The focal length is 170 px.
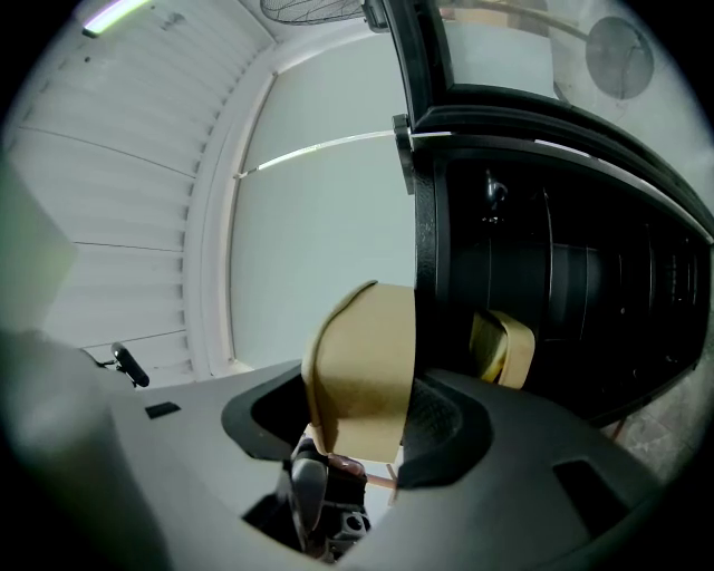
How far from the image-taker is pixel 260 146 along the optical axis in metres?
1.158

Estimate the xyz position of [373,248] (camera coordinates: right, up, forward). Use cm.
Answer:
(7.8, 17.2, 86.9)

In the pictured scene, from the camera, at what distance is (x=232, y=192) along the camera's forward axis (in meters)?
1.193

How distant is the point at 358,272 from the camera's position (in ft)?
2.927

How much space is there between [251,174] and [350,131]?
924mm

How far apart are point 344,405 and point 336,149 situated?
1.263 m

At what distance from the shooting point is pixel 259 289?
1123 millimetres

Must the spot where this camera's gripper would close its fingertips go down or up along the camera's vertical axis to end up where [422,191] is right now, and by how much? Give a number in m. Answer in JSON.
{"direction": "up", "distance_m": 0.144}

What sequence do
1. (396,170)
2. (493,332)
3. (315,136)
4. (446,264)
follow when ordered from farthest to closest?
(315,136) > (396,170) > (493,332) > (446,264)

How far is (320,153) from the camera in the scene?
964 millimetres

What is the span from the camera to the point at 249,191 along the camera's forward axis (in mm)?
1176

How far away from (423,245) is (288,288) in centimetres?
102.3

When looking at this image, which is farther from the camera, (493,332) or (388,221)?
(388,221)

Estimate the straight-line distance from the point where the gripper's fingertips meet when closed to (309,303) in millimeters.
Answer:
930

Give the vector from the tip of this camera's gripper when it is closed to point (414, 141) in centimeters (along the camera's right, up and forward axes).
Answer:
(6.0, 18.6, 2.2)

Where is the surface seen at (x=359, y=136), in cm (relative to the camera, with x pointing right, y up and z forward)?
(0.9, 92.5, 88.3)

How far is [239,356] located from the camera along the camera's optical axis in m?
1.251

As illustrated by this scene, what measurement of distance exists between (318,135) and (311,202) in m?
0.556

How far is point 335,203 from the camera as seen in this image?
93.3 cm

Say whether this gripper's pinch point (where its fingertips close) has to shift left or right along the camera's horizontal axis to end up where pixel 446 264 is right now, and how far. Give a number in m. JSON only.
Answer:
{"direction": "right", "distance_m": 0.091}

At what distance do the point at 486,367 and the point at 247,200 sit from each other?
5.575ft

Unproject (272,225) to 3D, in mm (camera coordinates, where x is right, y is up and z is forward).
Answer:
(-602, 388, 1080)

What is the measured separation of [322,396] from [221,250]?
163.9 centimetres

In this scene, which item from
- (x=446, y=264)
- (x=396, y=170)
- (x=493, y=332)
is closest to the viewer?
(x=446, y=264)

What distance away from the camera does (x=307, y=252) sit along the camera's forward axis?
0.990m

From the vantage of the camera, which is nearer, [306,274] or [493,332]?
[493,332]
